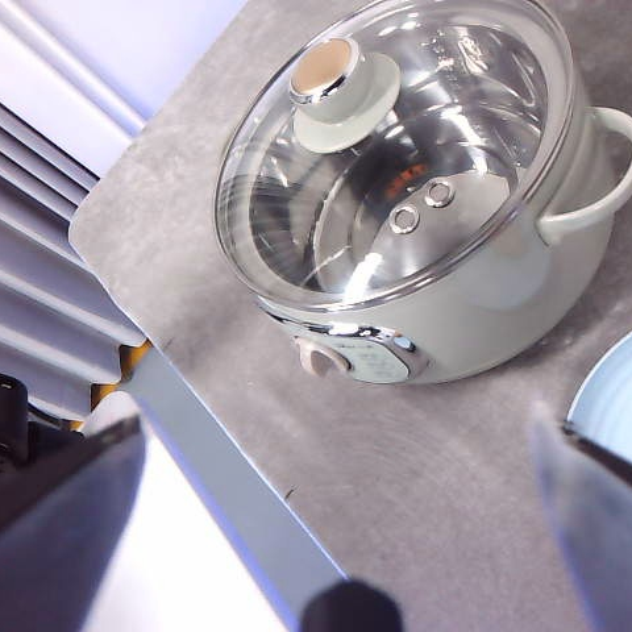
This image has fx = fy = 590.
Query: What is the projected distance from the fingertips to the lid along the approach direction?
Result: 37.0 cm
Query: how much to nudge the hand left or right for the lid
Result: 4.9 cm to the right
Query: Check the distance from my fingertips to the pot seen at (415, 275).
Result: 19.0 cm
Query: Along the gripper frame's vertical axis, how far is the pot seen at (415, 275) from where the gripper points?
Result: 2.2 cm down
